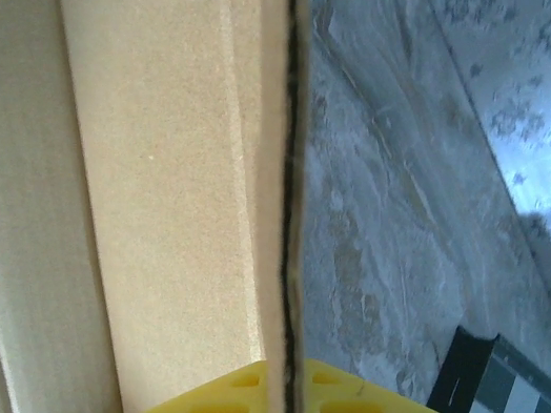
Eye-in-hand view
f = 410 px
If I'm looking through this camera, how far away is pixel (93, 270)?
206 mm

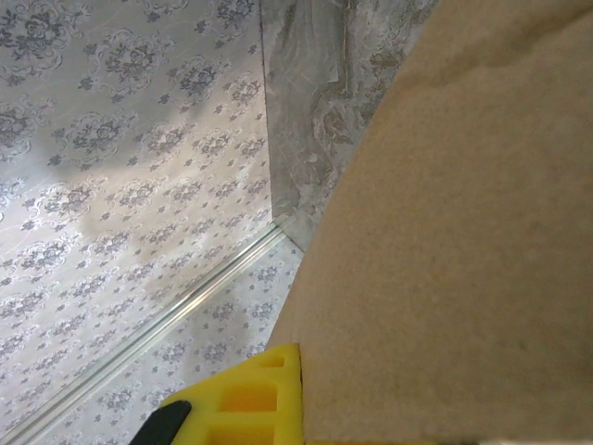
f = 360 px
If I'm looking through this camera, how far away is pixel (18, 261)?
415 mm

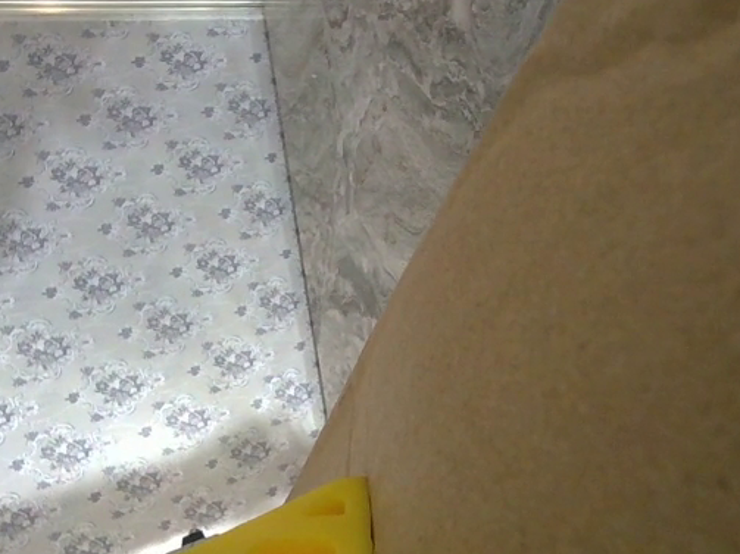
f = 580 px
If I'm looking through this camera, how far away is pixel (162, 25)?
629 mm

